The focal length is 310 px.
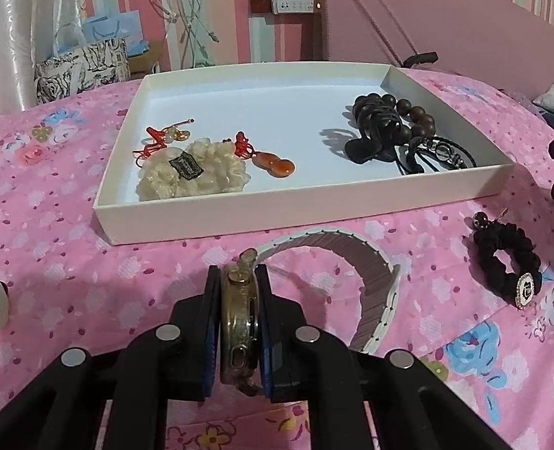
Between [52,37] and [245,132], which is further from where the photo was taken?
[52,37]

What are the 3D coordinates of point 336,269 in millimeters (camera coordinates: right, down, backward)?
(35, 26, -175)

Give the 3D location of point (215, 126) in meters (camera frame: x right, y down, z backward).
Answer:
(-0.059, -0.096, -0.284)

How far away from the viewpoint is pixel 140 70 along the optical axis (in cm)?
69.2

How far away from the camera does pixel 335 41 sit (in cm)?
87.2

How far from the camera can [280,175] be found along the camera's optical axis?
9.06 inches

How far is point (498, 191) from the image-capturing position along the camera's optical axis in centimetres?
22.9

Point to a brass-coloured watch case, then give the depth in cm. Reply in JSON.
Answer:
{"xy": [238, 326], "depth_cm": 9.0}

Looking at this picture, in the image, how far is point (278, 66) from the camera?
34.3 cm

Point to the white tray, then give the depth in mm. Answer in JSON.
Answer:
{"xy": [300, 201], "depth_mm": 181}

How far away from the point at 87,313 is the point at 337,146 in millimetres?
235

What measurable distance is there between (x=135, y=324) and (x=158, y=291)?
0.024 meters

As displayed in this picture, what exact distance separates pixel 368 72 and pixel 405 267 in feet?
1.002

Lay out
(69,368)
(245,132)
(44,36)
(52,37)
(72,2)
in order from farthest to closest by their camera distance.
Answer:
(72,2)
(52,37)
(44,36)
(245,132)
(69,368)

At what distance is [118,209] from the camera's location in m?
0.157

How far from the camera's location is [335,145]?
26.9cm

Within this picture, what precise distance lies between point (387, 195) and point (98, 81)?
0.653m

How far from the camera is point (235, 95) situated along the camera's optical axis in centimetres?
34.0

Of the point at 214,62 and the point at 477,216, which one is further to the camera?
the point at 214,62
